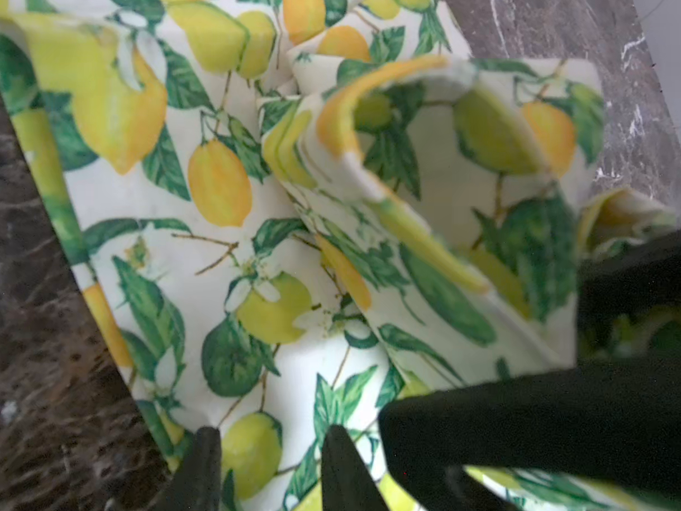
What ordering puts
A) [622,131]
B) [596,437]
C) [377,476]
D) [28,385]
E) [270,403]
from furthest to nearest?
[622,131]
[377,476]
[270,403]
[28,385]
[596,437]

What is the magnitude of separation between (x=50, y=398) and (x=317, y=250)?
0.077 meters

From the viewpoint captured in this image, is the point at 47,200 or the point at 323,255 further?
the point at 323,255

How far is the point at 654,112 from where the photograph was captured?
1.351ft

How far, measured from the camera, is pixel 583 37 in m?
0.330

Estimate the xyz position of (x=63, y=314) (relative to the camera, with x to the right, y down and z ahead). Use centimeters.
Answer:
(-6.7, 1.4, 8.1)

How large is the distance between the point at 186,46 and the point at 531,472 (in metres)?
0.107

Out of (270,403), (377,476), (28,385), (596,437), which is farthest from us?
(377,476)

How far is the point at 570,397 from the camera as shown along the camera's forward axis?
5.8 cm

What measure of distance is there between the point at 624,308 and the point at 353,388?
0.222 ft

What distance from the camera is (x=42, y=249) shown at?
0.080m

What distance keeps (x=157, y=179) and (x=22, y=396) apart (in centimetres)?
5.6

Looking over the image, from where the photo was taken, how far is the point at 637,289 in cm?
9.3

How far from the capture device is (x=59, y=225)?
0.081 m

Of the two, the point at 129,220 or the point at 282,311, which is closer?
the point at 129,220

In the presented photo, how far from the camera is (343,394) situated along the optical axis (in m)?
0.117

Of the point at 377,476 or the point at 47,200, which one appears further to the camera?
the point at 377,476

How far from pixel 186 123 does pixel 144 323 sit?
0.157ft

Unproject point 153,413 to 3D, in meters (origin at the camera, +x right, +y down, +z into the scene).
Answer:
(-0.047, 0.037, 0.089)

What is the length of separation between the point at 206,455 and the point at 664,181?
454 mm

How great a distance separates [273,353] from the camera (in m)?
0.104

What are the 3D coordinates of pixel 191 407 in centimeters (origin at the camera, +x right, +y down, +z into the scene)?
(-3.8, 3.6, 9.1)

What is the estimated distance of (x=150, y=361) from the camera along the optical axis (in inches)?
3.36
